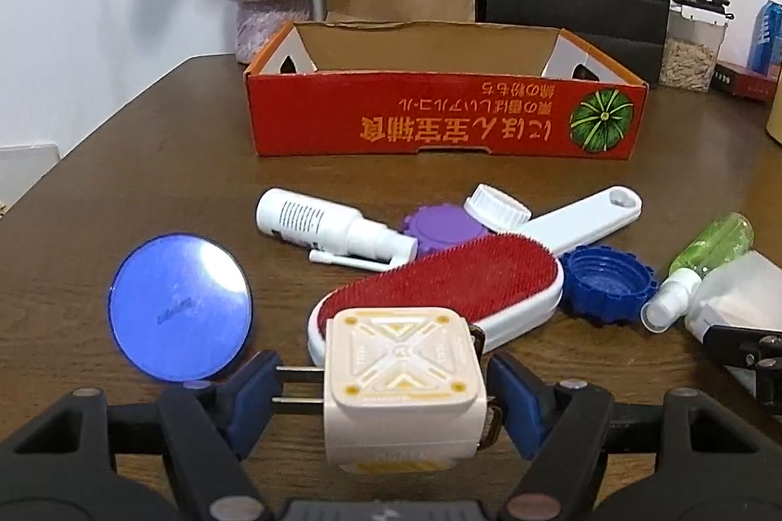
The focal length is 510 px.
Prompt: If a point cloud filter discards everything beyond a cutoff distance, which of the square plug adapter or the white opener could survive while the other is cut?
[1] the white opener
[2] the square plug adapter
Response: 2

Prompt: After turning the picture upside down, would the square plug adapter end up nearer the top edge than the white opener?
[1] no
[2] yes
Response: 2

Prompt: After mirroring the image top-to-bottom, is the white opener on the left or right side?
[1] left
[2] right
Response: 2

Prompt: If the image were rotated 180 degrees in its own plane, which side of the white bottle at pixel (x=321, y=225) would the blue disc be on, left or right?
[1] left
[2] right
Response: 2

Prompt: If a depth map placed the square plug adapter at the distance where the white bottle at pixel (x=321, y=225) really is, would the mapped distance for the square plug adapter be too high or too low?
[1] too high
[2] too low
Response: 1

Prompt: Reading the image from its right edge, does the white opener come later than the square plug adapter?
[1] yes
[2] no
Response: 2

